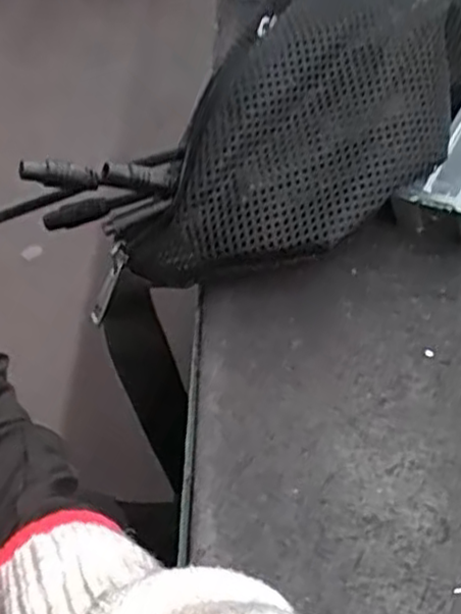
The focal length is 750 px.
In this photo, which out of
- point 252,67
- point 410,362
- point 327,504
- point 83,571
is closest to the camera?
point 83,571

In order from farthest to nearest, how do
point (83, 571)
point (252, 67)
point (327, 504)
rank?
point (252, 67), point (327, 504), point (83, 571)

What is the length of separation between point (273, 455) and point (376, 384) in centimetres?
5.6

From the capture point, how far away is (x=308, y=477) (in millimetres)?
286

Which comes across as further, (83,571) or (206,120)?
(206,120)

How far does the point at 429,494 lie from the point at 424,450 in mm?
19

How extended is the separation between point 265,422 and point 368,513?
5.9cm

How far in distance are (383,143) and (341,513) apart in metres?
0.169

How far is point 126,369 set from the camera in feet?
1.318

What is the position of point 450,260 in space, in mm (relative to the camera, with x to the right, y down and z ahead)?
(106, -22, 360)

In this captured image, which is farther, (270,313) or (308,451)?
(270,313)

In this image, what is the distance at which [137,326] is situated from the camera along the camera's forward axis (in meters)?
0.381

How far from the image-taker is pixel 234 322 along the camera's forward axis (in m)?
0.347

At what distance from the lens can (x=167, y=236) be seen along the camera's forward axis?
349 mm

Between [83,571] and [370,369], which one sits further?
[370,369]

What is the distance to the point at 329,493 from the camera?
279 millimetres

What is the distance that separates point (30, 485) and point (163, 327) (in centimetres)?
15.0

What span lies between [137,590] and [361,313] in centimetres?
19.2

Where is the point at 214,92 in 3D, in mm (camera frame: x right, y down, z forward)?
(-7, -95, 346)

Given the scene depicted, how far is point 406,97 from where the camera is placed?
0.349 metres

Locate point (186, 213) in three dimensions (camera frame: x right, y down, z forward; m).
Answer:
(-0.019, -0.041, 0.341)

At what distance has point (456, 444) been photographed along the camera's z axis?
0.939 ft

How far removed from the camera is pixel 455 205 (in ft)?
1.124
